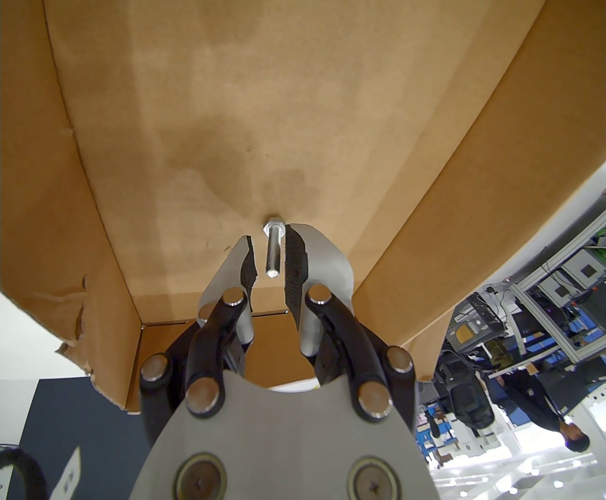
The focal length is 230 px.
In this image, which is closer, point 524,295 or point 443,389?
point 524,295

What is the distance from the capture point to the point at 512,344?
213.0cm

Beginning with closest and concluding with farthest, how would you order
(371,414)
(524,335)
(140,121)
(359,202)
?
(371,414)
(140,121)
(359,202)
(524,335)

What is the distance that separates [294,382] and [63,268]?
173 mm

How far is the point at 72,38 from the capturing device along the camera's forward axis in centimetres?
6.6

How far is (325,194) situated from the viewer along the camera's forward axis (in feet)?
0.46

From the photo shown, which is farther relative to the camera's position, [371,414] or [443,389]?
[443,389]

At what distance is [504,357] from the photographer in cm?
210.4

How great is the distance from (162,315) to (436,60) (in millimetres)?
237

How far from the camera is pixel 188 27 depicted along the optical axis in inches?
2.93

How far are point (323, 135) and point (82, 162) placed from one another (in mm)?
108

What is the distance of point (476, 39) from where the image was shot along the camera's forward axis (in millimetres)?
97

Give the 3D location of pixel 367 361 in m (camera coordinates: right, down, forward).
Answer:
(0.022, 0.035, 0.065)

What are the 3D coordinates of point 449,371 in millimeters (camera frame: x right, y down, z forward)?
(1818, 1495, 2487)

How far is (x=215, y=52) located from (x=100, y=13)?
0.04 m

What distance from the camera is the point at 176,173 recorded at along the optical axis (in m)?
0.11

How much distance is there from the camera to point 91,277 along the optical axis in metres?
0.10

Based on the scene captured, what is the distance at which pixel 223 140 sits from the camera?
0.341 feet

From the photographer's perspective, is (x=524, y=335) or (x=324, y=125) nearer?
(x=324, y=125)

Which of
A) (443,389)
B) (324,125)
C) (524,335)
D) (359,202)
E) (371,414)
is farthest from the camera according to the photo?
(443,389)

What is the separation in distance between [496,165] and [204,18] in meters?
0.16

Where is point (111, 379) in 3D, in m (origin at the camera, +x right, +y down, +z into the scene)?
(-0.101, 0.077, 0.124)

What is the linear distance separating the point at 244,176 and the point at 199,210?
0.03 m
